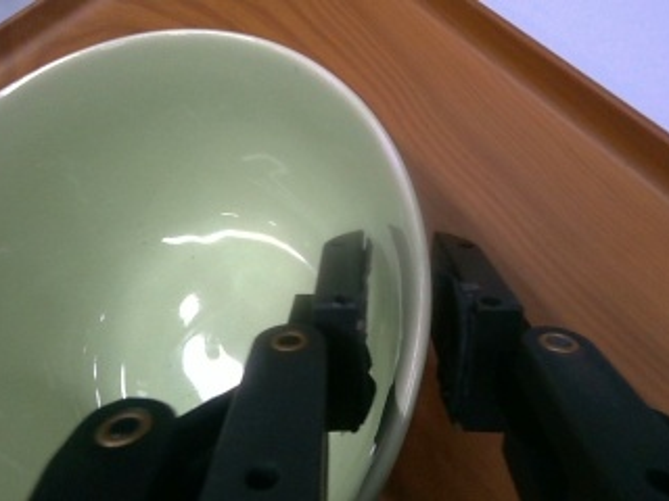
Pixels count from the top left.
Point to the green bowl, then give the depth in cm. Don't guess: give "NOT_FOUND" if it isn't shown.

x=122, y=209, 16 centimeters

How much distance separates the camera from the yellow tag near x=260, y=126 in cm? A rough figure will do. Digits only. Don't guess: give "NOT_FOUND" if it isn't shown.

NOT_FOUND

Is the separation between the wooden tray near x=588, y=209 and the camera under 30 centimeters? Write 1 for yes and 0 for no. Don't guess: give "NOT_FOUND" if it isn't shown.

1

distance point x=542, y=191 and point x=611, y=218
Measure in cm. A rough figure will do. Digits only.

2

